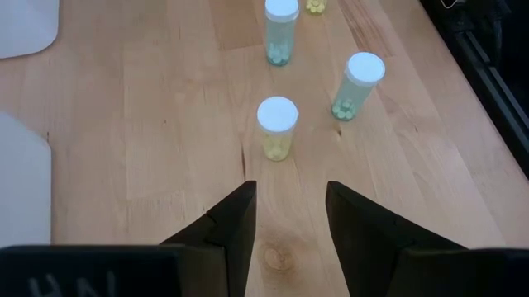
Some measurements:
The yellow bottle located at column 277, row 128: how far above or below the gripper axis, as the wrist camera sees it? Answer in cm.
You need 0.9 cm up.

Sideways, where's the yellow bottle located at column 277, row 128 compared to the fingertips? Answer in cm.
0.4 cm left, roughly.

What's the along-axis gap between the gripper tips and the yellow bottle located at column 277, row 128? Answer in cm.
I'd say 7.4 cm.

